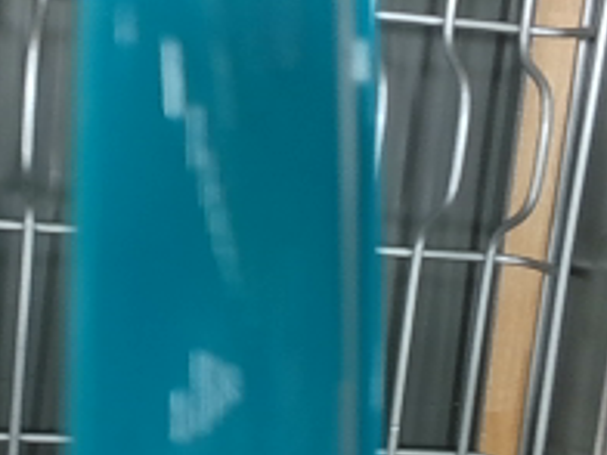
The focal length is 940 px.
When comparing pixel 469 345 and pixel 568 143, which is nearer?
pixel 568 143

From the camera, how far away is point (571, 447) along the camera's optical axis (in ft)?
1.193

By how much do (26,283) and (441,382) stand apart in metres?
0.178

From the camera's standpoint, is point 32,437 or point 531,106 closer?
point 32,437

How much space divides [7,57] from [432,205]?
180 mm

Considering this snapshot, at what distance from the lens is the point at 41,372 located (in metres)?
0.375

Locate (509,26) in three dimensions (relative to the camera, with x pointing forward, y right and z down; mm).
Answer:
(377, 80, -78)

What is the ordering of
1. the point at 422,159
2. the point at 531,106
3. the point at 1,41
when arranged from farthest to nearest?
1. the point at 531,106
2. the point at 422,159
3. the point at 1,41

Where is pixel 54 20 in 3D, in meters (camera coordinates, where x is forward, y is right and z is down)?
(0.362, -0.096, -0.080)

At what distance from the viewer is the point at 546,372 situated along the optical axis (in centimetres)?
36.4

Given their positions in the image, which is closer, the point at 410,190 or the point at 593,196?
the point at 593,196

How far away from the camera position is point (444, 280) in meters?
0.403

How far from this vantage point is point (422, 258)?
0.382 meters

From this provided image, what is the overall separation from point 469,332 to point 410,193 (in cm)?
6.6

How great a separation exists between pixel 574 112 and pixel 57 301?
0.213m

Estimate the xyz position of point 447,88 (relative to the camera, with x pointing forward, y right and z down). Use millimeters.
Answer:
(392, 58, -57)

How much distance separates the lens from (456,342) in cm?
40.7

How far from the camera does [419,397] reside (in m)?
0.406

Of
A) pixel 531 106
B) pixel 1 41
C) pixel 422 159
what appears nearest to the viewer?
pixel 1 41

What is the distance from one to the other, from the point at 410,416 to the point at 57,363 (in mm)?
150

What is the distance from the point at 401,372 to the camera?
15.26 inches

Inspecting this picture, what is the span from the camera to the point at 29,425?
1.228ft

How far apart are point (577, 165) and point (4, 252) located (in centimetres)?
22.0
